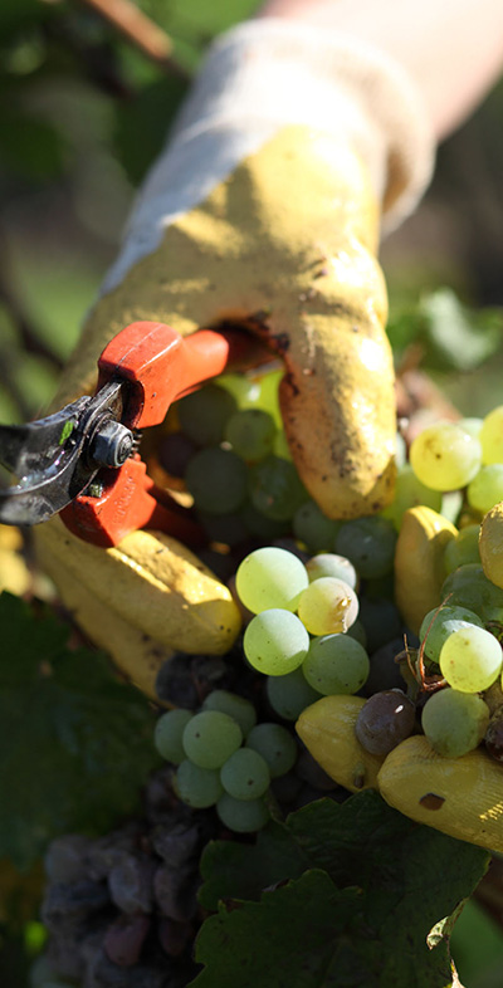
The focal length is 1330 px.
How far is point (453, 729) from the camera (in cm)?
25.7
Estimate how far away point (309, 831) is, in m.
0.28
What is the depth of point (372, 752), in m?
0.27
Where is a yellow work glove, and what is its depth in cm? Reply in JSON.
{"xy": [270, 272], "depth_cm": 32.5}
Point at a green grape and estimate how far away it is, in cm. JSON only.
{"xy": [445, 456], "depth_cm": 29.7}
